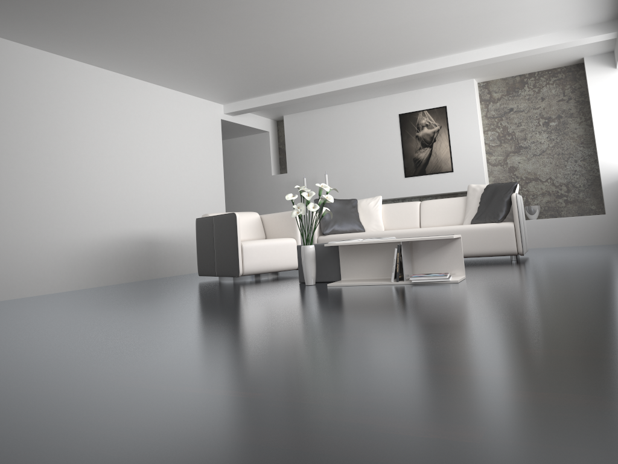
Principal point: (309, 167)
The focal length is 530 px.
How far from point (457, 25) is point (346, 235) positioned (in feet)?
8.43

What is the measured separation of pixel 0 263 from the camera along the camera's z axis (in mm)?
4880

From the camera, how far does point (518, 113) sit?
7.76 m

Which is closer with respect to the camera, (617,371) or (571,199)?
(617,371)

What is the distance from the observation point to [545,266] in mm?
4389

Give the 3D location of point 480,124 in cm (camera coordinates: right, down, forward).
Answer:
(251, -65, 781)

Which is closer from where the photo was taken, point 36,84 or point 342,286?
point 342,286

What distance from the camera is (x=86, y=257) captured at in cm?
571

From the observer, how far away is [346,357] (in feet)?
5.46

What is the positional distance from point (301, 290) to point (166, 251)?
3.47 meters

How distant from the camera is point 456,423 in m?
1.04

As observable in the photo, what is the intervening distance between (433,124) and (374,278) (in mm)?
4412

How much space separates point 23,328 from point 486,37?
5.39 metres

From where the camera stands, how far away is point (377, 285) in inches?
150

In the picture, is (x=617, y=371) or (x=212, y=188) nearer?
(x=617, y=371)

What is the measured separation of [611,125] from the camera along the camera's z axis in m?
6.94

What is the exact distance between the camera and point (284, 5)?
490 centimetres

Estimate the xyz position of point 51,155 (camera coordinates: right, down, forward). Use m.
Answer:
(-2.66, -0.13, 5.49)

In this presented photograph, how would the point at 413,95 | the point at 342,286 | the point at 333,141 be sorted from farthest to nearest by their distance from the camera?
the point at 333,141 > the point at 413,95 > the point at 342,286

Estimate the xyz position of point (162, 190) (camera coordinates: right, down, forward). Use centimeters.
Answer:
(-189, 28, 686)

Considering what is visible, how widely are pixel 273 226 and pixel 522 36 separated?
11.9 feet

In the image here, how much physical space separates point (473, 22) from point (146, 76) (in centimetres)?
392

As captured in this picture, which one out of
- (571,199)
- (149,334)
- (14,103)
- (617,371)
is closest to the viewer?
(617,371)
